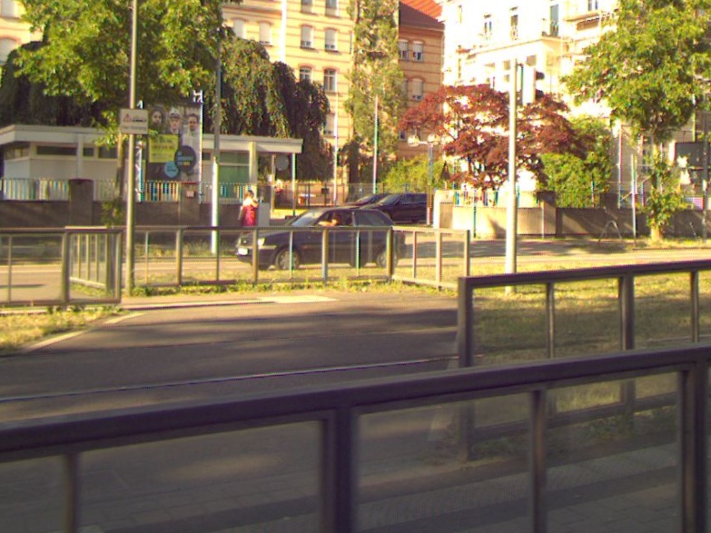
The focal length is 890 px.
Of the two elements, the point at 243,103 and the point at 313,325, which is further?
the point at 243,103

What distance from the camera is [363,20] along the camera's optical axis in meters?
74.6

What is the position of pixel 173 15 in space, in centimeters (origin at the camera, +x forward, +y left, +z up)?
(2092, 432, 573)

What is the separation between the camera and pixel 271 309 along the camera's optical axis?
1038cm

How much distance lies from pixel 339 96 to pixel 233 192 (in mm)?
41462

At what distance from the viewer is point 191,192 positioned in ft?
92.5

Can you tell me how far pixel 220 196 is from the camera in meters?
28.7

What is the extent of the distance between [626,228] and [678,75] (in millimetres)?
8835

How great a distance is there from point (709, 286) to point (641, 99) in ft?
62.8

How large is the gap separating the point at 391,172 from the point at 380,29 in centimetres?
1453

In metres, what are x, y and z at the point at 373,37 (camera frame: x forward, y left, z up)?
(72.46, -1.49, 18.16)

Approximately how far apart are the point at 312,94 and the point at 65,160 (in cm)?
1359

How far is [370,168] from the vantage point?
6723 cm

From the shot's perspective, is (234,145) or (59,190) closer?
(59,190)

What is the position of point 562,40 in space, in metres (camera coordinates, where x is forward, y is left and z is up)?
(50.84, -12.10, 12.65)

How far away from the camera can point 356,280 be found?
13856 mm

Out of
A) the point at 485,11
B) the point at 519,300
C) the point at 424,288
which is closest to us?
the point at 519,300

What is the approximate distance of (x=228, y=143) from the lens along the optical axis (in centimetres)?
3253

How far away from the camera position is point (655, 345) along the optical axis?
329 inches

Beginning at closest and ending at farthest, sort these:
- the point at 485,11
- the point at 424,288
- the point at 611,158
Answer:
the point at 424,288 → the point at 611,158 → the point at 485,11

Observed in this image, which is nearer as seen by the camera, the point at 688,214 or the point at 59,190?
the point at 59,190

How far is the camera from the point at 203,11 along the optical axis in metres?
21.6

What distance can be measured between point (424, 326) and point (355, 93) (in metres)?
64.8
